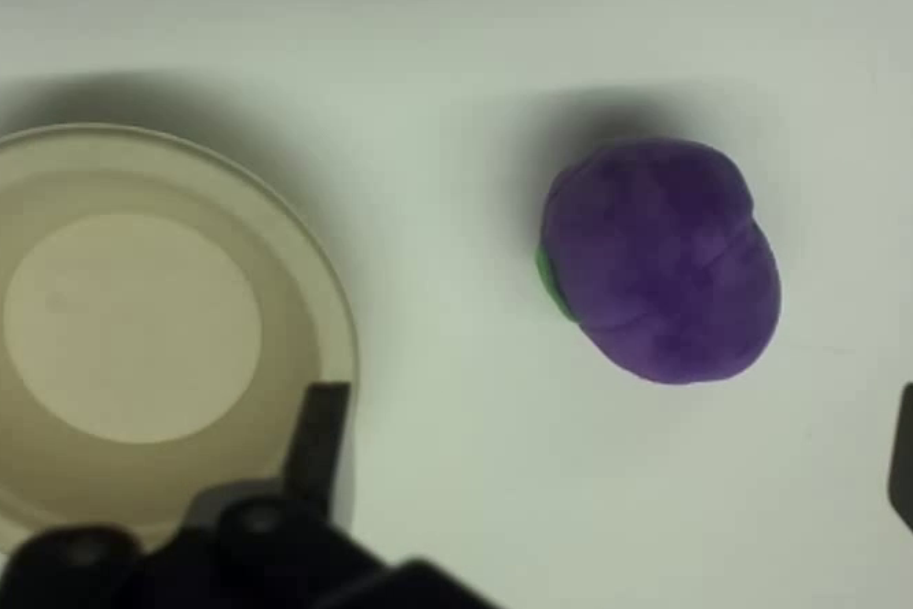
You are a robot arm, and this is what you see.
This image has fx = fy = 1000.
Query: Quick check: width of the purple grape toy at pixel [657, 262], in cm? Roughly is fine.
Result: Best guess: 6 cm.
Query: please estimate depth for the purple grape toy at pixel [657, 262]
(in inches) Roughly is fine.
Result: Around 11 in.
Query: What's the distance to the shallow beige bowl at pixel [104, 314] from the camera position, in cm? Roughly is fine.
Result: That's 35 cm.
